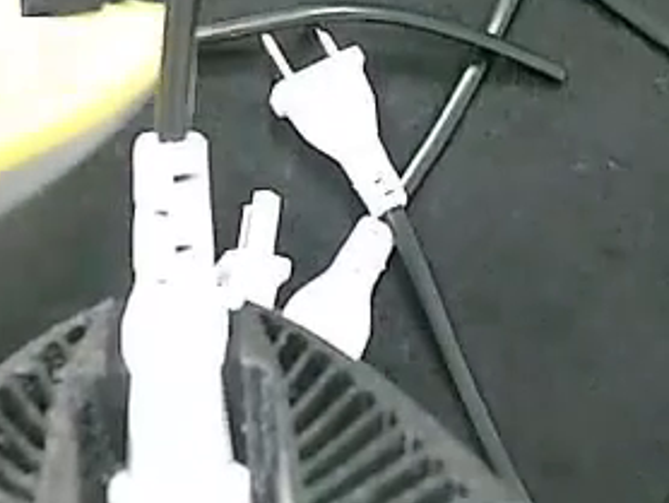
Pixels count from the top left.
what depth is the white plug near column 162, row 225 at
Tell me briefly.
Roughly 128 mm.
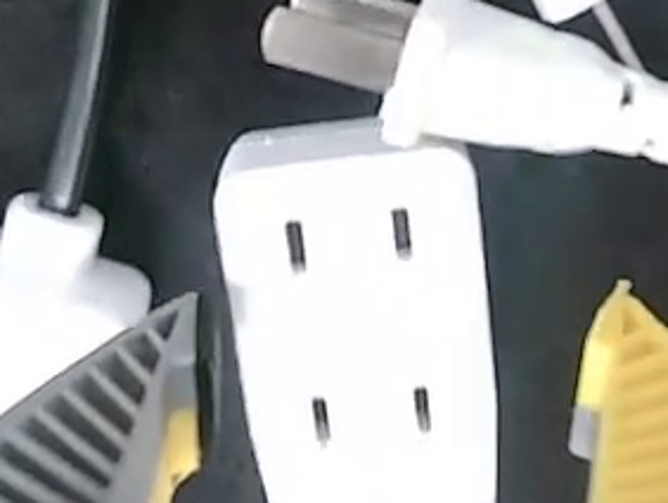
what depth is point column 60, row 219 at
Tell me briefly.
Roughly 130 mm.
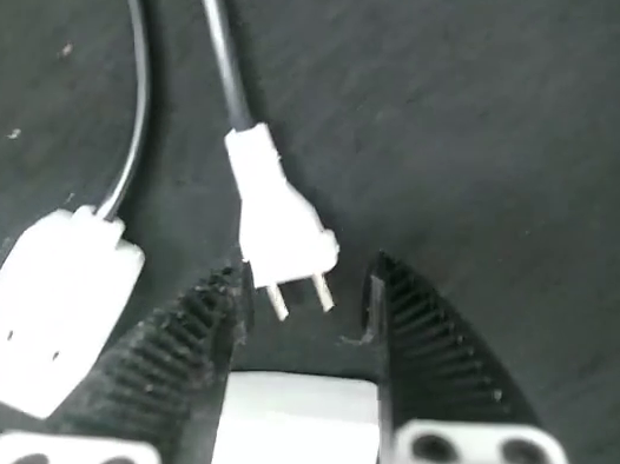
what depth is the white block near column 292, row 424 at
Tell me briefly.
Roughly 153 mm.
